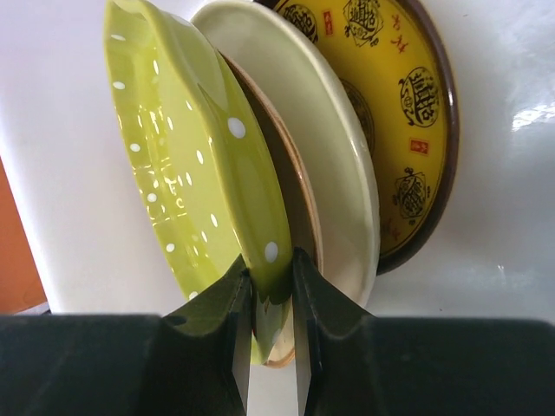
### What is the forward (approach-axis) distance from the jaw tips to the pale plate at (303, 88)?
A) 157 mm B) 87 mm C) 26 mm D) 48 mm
D) 48 mm

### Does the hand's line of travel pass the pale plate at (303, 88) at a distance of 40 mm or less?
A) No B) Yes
A) No

